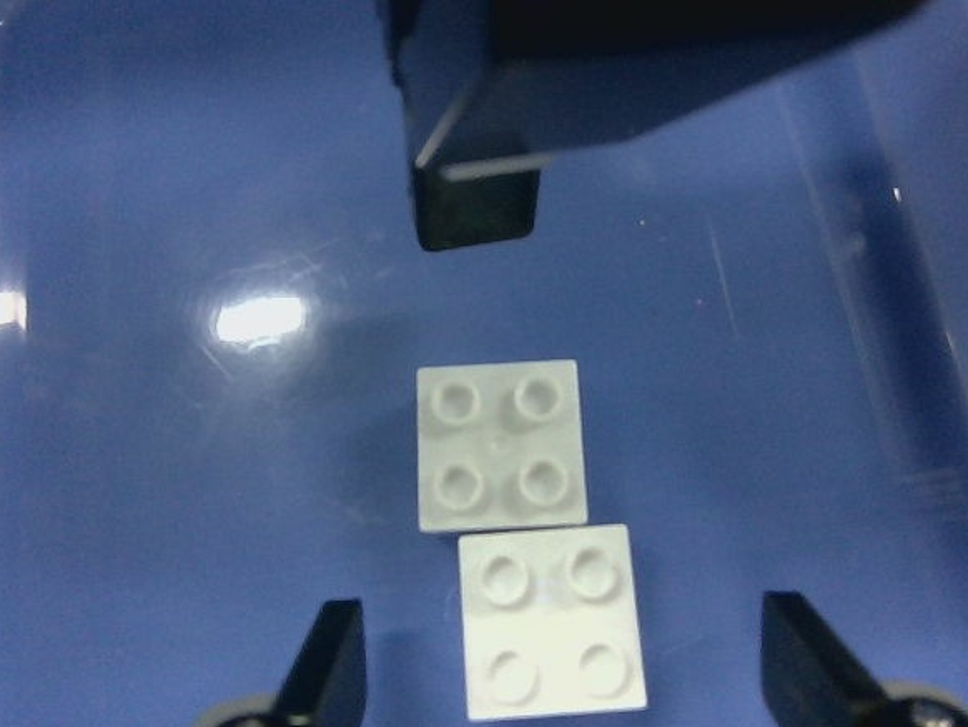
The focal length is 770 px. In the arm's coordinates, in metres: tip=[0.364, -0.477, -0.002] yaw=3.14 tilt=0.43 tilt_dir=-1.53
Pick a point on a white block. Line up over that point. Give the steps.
White block: pixel (549, 596)
Spot straight below the gripper: (559, 624)
Error right in the image ≈ -0.002 m
Error up in the image ≈ 0.005 m
Image right, in the arm's axes = (cos(yaw), sin(yaw)) = (cos(3.14), sin(3.14)) = (-1.000, 0.002)
Image up, in the arm's axes = (-sin(yaw), cos(yaw)) = (-0.002, -1.000)
Move = error right × image right + error up × image up = -0.002 × (-1.000, 0.002) + 0.005 × (-0.002, -1.000) = (0.002, -0.005) m
Target = tip + move = (0.364, -0.477) + (0.002, -0.005) = (0.366, -0.482) m
Length of the move = √(0.002² + (-0.005)²) = 0.005 m
Lined up before the move (within 0.02 m)? 0.005 < 0.02, so yes
